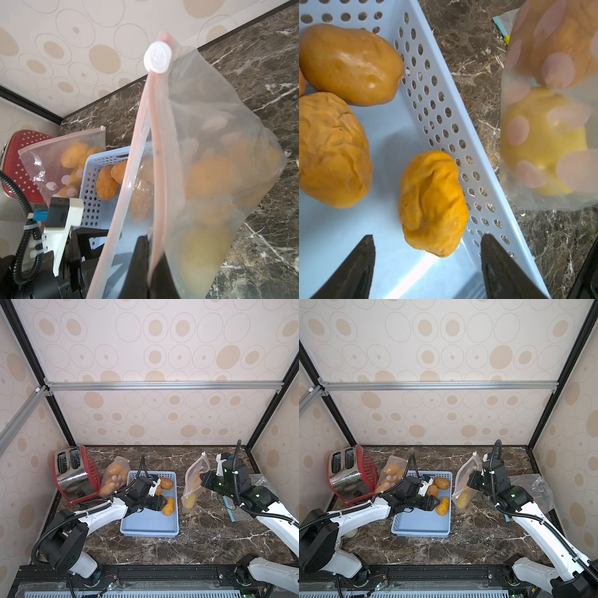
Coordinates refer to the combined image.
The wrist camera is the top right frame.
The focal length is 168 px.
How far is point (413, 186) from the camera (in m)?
0.14
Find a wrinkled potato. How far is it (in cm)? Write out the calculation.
Position in the image: (432, 204)
Edges: (398, 213), (464, 197)
Size in pixels = sqrt((464 - 398)^2 + (213 - 197)^2) = 68 px
Actual size: about 5.9 cm
Depth = focal length * actual size / size in pixels = 168 * 5.9 / 68 = 14.6 cm
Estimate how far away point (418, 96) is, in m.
0.18
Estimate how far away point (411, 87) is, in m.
0.18
